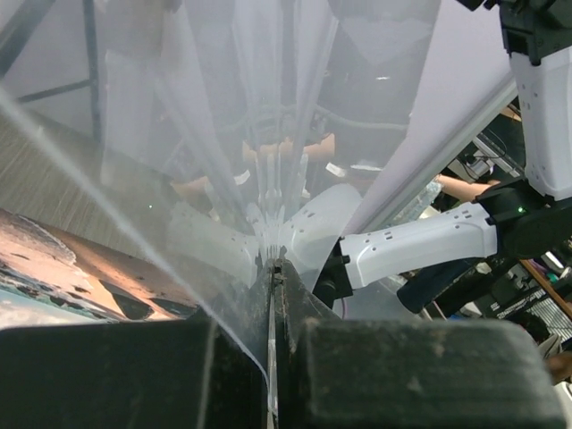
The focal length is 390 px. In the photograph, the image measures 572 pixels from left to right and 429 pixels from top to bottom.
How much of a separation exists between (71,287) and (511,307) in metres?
3.752

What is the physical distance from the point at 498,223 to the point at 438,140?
35.7 centimetres

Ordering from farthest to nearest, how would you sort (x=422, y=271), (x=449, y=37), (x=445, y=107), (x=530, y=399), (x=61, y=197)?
1. (x=422, y=271)
2. (x=445, y=107)
3. (x=449, y=37)
4. (x=61, y=197)
5. (x=530, y=399)

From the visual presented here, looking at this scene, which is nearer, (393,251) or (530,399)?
(530,399)

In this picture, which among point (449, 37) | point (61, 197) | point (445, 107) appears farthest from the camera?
point (445, 107)

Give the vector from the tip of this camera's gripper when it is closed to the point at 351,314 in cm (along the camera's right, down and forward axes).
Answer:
(12.9, 17.1, 58.6)

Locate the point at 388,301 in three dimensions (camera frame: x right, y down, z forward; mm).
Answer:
(230, 197, 871)

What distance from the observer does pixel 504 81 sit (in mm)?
739

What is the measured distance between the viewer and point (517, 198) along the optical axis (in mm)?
500

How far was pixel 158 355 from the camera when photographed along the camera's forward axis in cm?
3.2

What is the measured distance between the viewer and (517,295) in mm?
3329

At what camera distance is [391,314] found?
84.1 centimetres

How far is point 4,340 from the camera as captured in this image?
33 mm

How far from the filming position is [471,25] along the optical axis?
68.6cm

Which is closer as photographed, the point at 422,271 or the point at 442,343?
the point at 442,343

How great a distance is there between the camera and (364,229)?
917 millimetres

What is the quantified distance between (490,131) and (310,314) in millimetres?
1049

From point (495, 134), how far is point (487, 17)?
375 millimetres

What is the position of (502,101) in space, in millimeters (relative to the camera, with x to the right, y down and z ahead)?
(421, -219, 749)

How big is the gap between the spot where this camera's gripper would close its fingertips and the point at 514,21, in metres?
0.393

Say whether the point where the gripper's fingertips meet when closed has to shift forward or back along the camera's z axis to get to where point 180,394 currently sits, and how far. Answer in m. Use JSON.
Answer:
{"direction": "back", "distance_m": 0.113}

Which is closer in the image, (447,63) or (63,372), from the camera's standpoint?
(63,372)

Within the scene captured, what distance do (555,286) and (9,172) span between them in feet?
9.792

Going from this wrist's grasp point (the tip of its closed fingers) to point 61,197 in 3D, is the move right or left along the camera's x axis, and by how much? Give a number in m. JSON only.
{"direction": "left", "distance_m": 0.293}

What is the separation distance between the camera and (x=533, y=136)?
0.445 m

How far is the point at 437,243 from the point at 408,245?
38 mm

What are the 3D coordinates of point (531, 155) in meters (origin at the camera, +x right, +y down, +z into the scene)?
(0.296, -0.072, 0.465)
